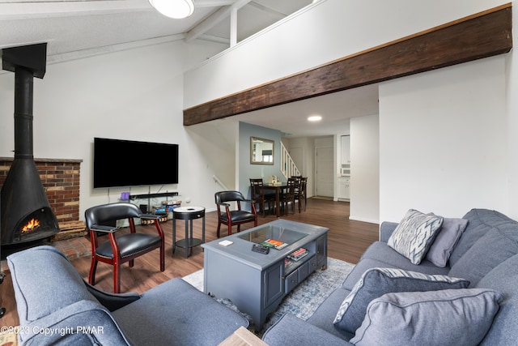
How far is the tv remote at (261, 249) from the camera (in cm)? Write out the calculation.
Edges: (251, 246), (269, 251)
Real size ≈ 15.3 cm
Size in pixels = √((269 - 251)² + (251 - 246)²) = 19 px
Focal length ≈ 220 px
Depth = focal length × real size / size in pixels = 220 × 15.3 / 19 = 177.2 cm
